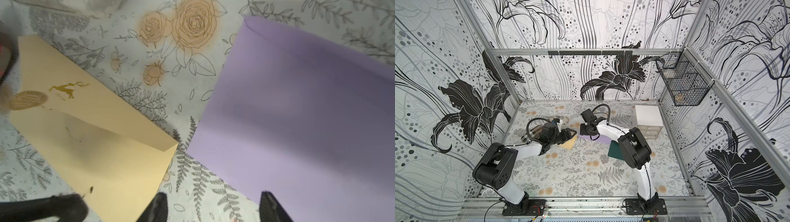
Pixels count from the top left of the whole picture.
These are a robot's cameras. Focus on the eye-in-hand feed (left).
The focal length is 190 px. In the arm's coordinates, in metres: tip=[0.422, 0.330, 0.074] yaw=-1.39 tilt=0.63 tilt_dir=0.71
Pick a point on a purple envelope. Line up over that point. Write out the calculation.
Purple envelope: at (342, 130)
Spot straight below the gripper: (238, 170)
Error right in the image ≈ 0.067 m
Error up in the image ≈ 0.032 m
Image right, in the arm's axes = (cos(yaw), sin(yaw)) = (cos(-1.39), sin(-1.39)) = (0.180, -0.984)
Image up, in the arm's axes = (-sin(yaw), cos(yaw)) = (0.984, 0.180)
Move = error right × image right + error up × image up = 0.067 × (0.180, -0.984) + 0.032 × (0.984, 0.180) = (0.044, -0.060) m
New position = tip + move = (0.422, 0.330) + (0.044, -0.060) = (0.466, 0.270) m
Length of the move = √(0.044² + (-0.060)²) = 0.074 m
Lined up to begin with (within 0.02 m)? 0.074 ≥ 0.02, so no
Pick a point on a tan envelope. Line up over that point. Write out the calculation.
Tan envelope: at (96, 141)
Spot straight below the gripper: (238, 170)
Error right in the image ≈ -0.146 m
Error up in the image ≈ 0.010 m
Image right, in the arm's axes = (cos(yaw), sin(yaw)) = (cos(-1.39), sin(-1.39)) = (0.180, -0.984)
Image up, in the arm's axes = (-sin(yaw), cos(yaw)) = (0.984, 0.180)
Move = error right × image right + error up × image up = -0.146 × (0.180, -0.984) + 0.010 × (0.984, 0.180) = (-0.016, 0.145) m
New position = tip + move = (0.422, 0.330) + (-0.016, 0.145) = (0.406, 0.475) m
Length of the move = √((-0.016)² + 0.145²) = 0.146 m
Lined up to begin with (within 0.02 m)? 0.146 ≥ 0.02, so no
